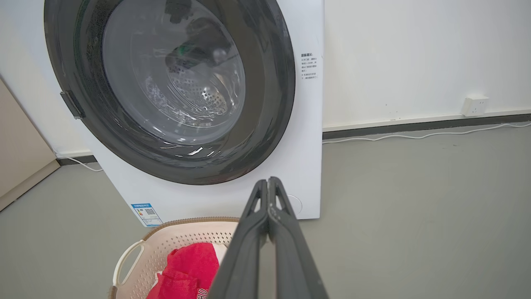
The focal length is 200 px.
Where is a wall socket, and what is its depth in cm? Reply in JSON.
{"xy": [475, 106], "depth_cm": 96.4}
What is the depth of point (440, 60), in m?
0.882
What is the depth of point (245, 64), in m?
0.373
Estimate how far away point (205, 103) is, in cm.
48.4
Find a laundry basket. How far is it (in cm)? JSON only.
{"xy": [178, 241], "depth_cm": 57.1}
